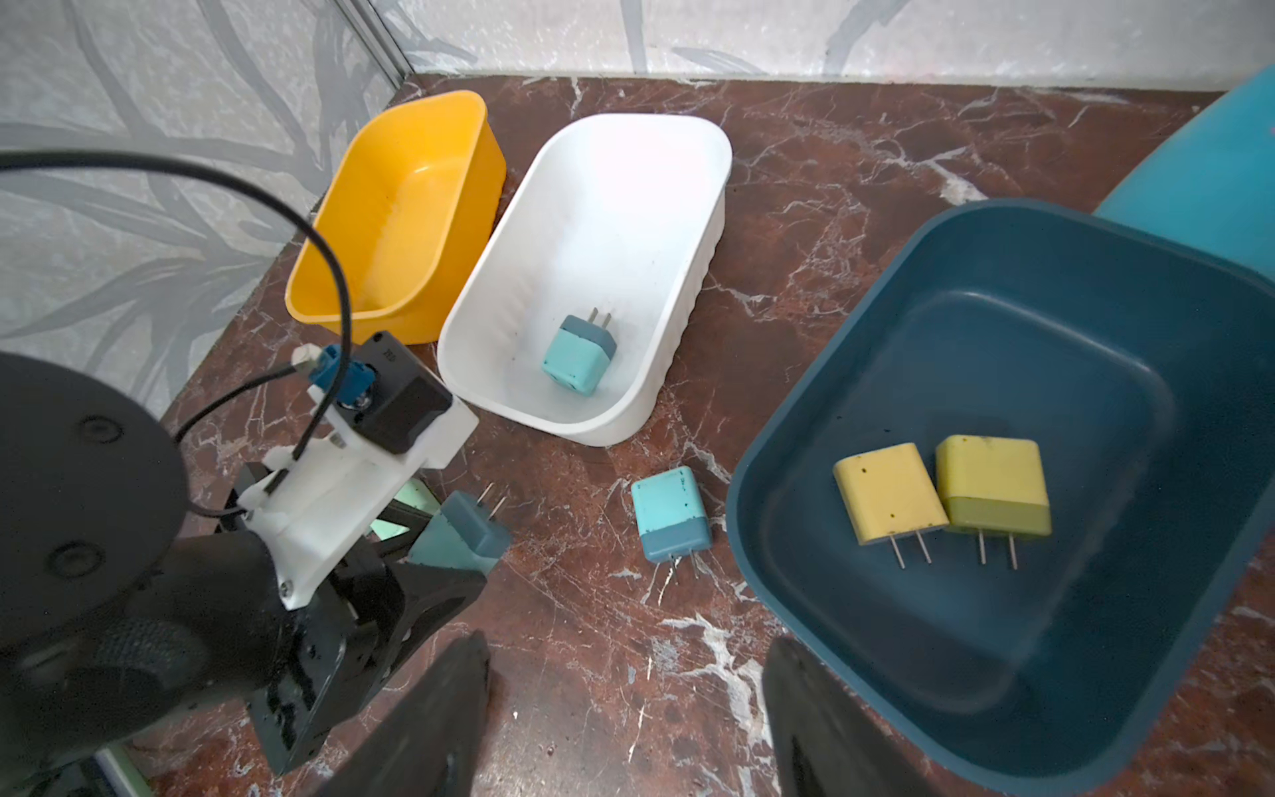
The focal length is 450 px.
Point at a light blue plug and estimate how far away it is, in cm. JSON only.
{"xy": [582, 350], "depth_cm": 33.0}
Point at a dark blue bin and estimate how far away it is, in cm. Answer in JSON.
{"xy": [1042, 325], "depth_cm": 27.0}
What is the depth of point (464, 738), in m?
0.082
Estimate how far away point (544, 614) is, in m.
0.296
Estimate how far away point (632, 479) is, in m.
0.314
